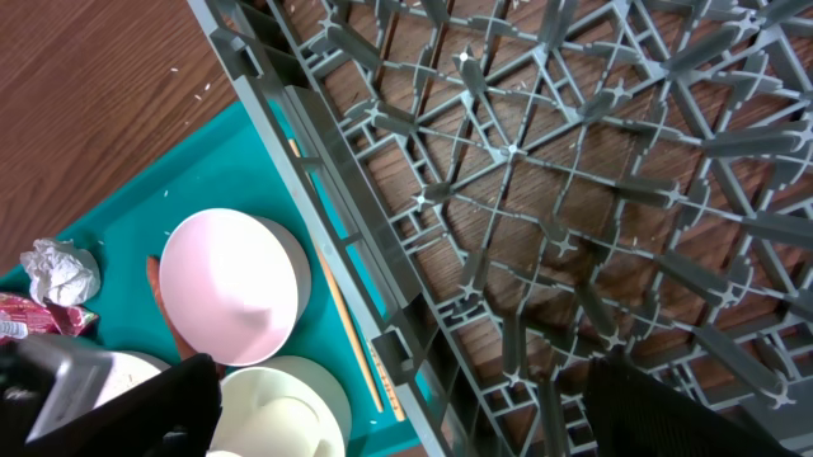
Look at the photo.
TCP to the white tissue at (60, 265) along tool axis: 23.9 cm
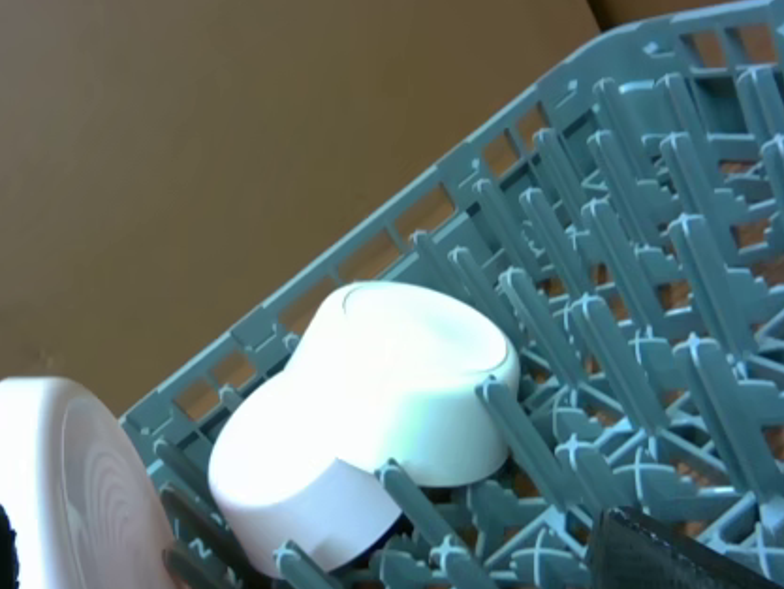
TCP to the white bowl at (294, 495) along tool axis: 14.1 cm
